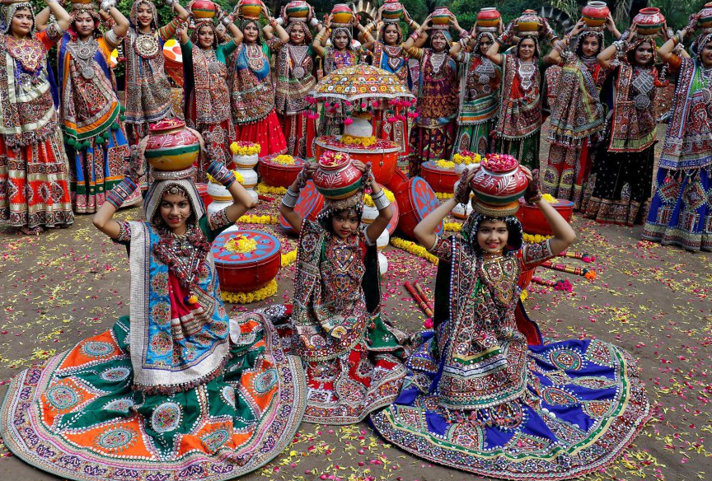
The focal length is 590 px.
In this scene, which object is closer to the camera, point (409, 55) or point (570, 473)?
point (570, 473)

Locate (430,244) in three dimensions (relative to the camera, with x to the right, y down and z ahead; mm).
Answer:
(513, 25, 4035)

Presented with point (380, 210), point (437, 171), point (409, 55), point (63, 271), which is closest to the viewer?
point (380, 210)

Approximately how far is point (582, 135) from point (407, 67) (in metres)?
3.02

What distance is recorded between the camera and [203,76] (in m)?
8.79

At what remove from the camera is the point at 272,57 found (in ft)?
33.2

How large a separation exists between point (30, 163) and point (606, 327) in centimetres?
675

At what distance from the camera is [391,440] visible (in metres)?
3.80

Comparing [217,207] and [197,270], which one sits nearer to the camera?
[197,270]

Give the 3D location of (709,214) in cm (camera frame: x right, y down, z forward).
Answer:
(433, -32, 715)

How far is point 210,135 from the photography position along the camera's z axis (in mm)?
9066

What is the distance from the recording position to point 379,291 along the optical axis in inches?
188

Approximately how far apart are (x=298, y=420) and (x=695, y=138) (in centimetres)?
595

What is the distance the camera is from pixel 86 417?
12.6 feet

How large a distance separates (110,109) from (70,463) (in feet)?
18.0

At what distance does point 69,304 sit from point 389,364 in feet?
10.5

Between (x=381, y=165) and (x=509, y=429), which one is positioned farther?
(x=381, y=165)

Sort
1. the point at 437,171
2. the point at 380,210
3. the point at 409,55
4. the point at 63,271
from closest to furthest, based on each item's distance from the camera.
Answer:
the point at 380,210, the point at 63,271, the point at 437,171, the point at 409,55

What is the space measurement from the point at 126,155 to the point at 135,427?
5448 millimetres

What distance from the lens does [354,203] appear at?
13.9 feet

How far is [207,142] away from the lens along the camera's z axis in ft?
13.6

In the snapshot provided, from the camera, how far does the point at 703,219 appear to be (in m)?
7.20

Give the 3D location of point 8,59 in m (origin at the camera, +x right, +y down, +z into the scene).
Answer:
(-3.91, -2.04, 6.63)
